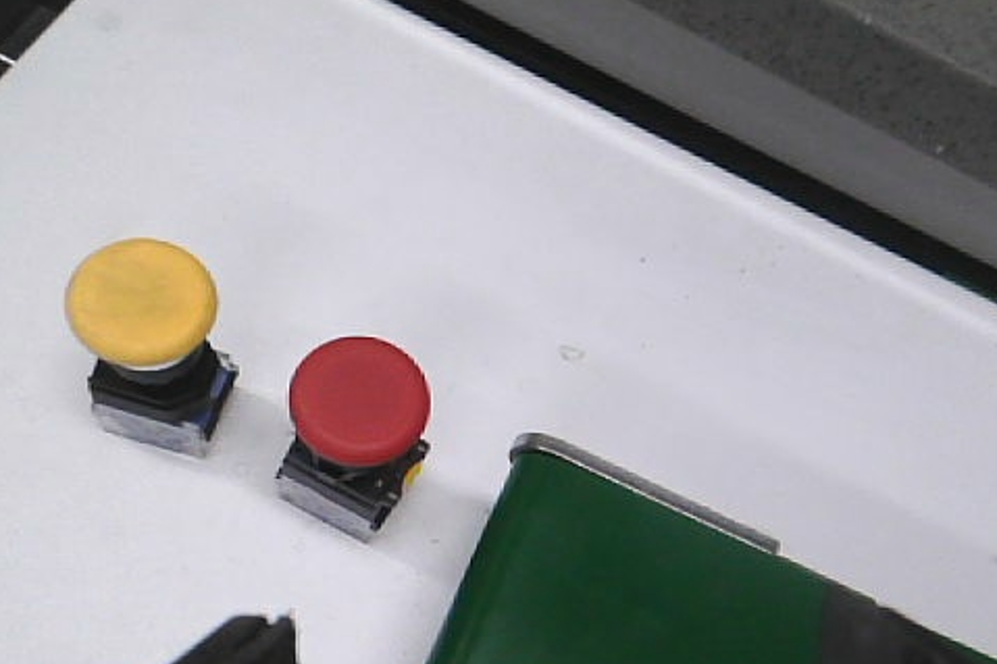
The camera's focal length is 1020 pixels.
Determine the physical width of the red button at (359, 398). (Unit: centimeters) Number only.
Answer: 3.7
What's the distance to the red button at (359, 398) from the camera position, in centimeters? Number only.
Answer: 27.7
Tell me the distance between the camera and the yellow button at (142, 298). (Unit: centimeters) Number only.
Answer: 27.3
